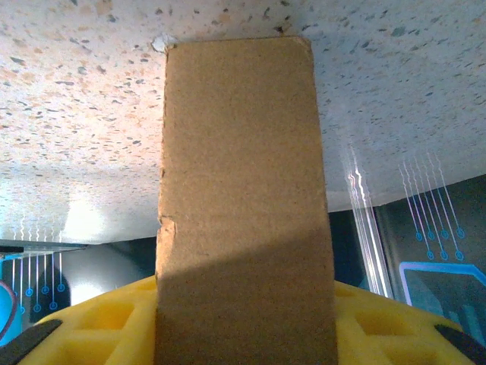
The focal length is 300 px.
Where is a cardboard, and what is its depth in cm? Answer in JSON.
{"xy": [245, 275], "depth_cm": 6.5}
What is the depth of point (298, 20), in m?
0.08
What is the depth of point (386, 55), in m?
0.10
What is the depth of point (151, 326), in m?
0.06
